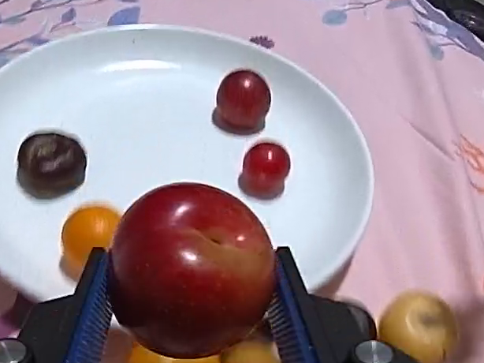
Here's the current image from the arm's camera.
**Question:** Which side of the image should the small orange at <90, 232> move toward to become horizontally centred? Answer in JSON.
**Answer:** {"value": "right"}

**Question:** Which horizontal direction does the white plate at <39, 96> take toward the large red apple in this image, right or left? Answer in JSON.
**Answer:** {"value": "right"}

**Question:** In the picture, would the large red apple be moved right or left to get to the dark chestnut-like fruit at <50, 163>? Answer in JSON.
**Answer:** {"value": "left"}

**Question:** Does the large red apple have a width above 6.8 centimeters? Answer in JSON.
**Answer:** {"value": false}

**Question:** is the white plate at <39, 96> farther from the camera than the large red apple or closer? one word please
Answer in JSON.
**Answer:** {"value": "farther"}

**Question:** With respect to the image's vertical axis, is the dark chestnut-like fruit at <50, 163> displaced down or up from the small orange at <90, 232>? Answer in JSON.
**Answer:** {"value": "up"}

